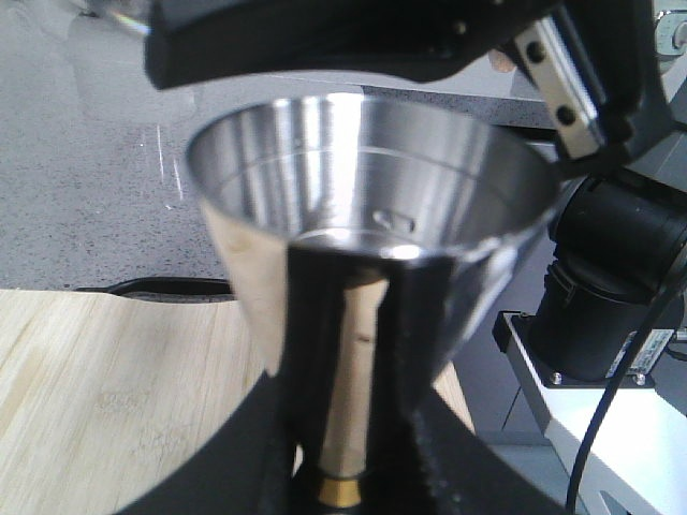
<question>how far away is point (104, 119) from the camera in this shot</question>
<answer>about 51.3 cm</answer>
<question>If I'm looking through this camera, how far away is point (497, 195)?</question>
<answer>about 10.8 cm</answer>
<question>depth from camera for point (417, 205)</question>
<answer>about 12.2 cm</answer>
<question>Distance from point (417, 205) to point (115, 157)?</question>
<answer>about 39.5 cm</answer>
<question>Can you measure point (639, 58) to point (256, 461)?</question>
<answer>about 10.2 cm</answer>
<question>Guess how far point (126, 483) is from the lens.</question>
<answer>about 19.5 cm</answer>
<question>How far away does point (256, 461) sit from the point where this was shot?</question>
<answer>about 7.0 cm</answer>
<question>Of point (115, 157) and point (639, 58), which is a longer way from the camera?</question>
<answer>point (115, 157)</answer>
